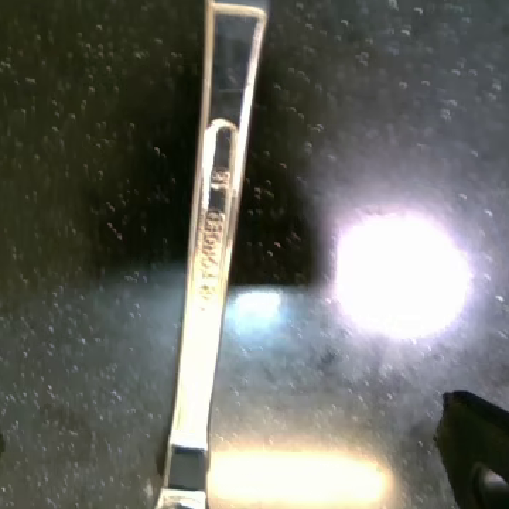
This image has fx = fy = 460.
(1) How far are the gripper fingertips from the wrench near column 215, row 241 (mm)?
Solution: 52
